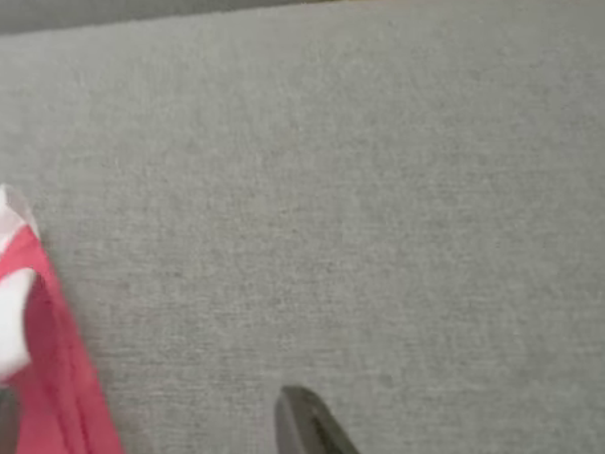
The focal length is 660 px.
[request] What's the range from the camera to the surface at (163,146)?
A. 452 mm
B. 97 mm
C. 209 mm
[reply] C.
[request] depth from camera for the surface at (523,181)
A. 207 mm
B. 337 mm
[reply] A.
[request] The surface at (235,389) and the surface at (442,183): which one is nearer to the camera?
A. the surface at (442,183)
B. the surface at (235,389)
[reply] B.
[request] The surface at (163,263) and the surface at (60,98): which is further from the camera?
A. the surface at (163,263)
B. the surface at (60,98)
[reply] B.
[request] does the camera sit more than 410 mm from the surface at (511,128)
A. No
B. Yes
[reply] A.
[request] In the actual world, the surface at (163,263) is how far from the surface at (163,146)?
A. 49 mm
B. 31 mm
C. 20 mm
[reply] A.
